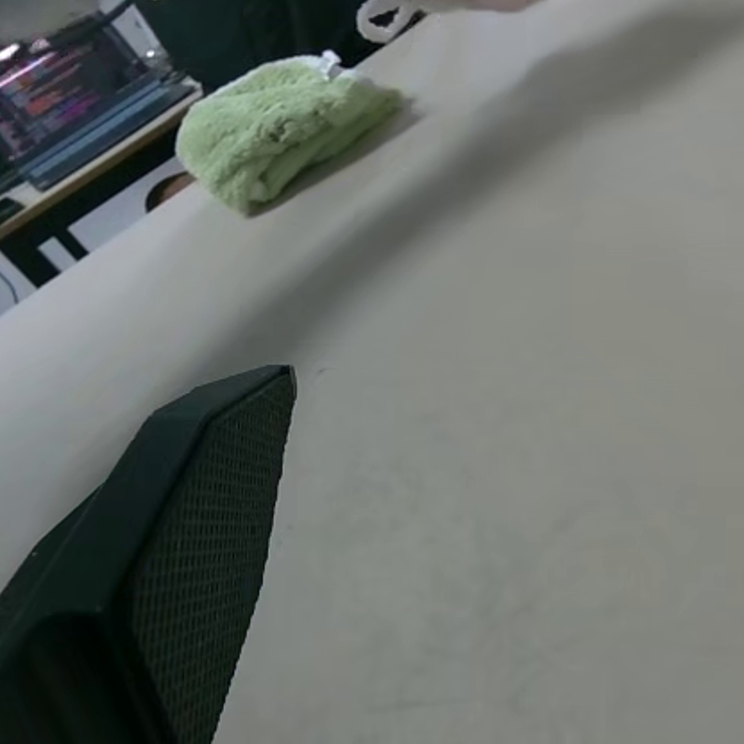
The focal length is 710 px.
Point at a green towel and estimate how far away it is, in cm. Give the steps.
Location: (299, 109)
Endpoints: (197, 178), (348, 71)
Apparent size = √((348 − 197)² + (178 − 71)²) = 185 px
Actual size ≈ 13.3 cm
Depth = focal length × actual size / apparent size = 710 × 13.3 / 185 = 51.0 cm
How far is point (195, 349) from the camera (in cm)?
37.7
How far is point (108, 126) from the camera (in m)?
1.254
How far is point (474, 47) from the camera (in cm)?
57.6
